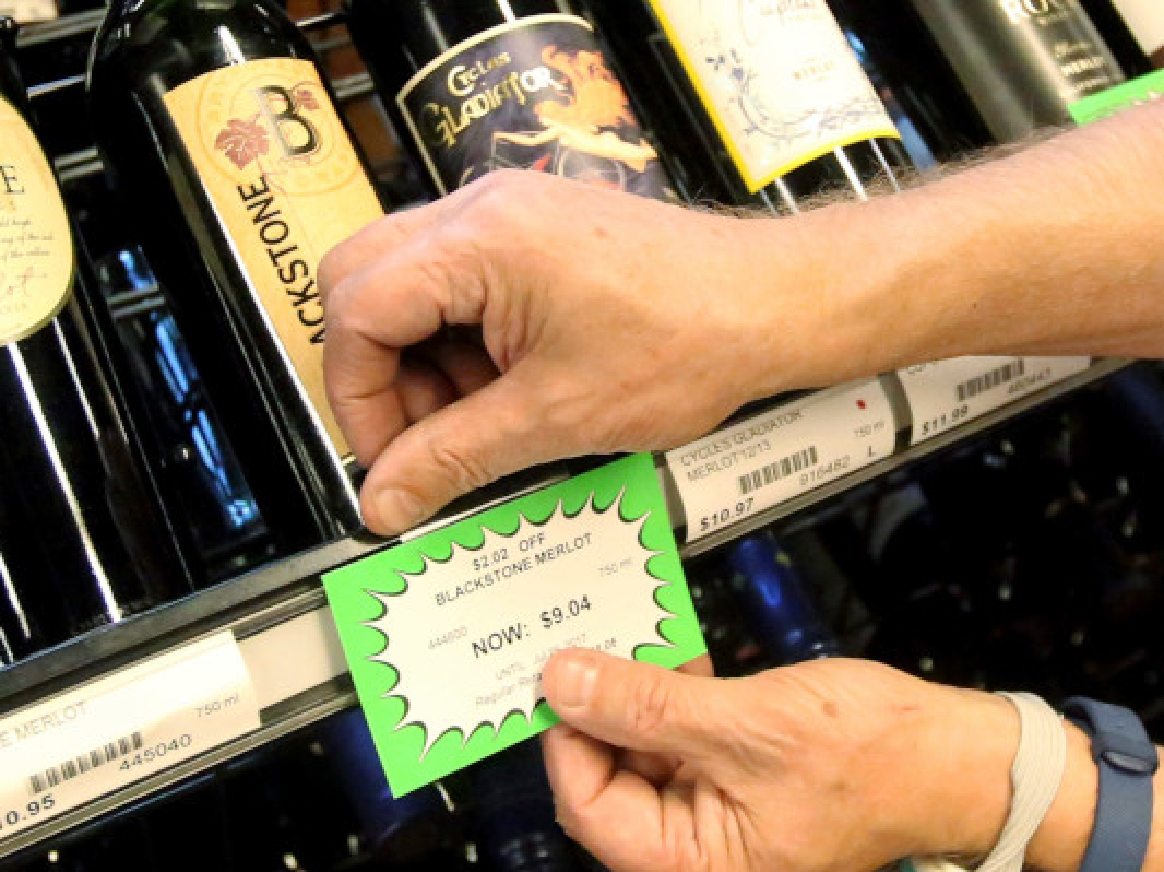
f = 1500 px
the green sale tag at (509, 617) z-depth (centimetres)	38.1
the spot at pixel (333, 199) z-depth (centimetres)	39.6
the spot at pixel (1014, 750) z-depth (centimetres)	42.8
the spot at pixel (796, 715) z-depth (centimetres)	39.7
the spot at pixel (968, 14) z-depth (centimetres)	48.1
